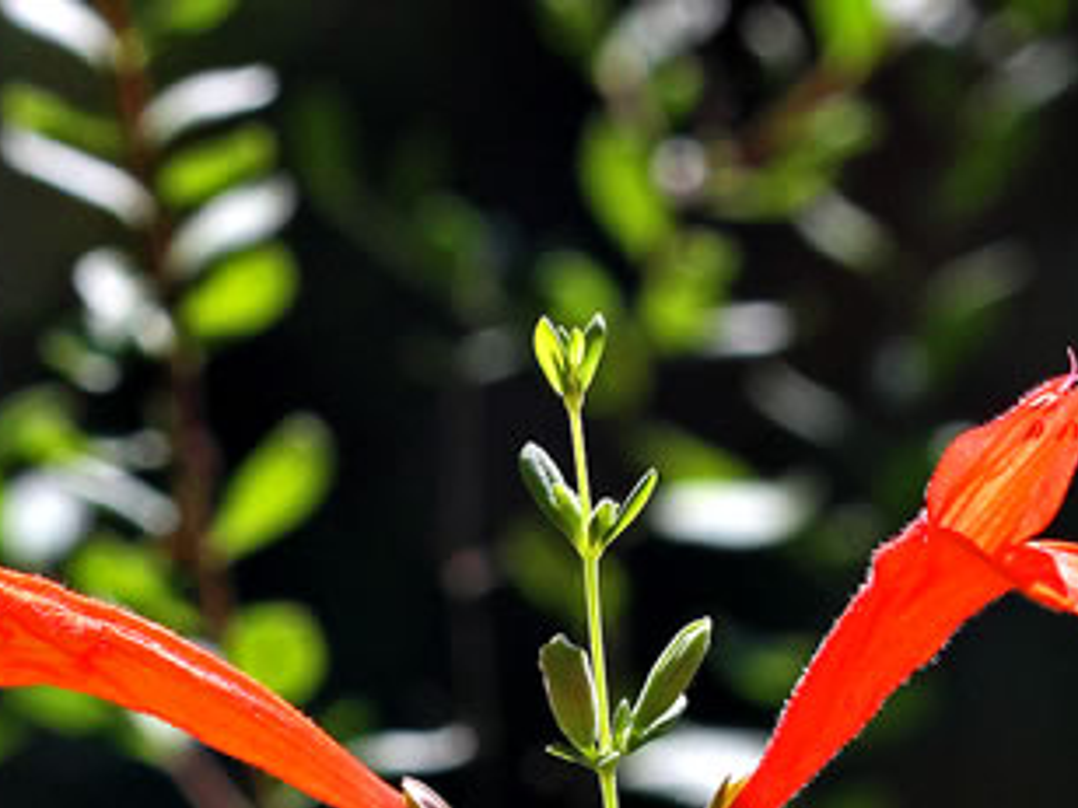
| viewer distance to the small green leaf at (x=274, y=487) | 220 mm |
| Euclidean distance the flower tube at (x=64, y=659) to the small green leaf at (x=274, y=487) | 44 mm |
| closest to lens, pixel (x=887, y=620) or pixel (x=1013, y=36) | pixel (x=887, y=620) |
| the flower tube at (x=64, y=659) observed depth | 178 mm |
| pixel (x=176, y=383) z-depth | 216 mm |
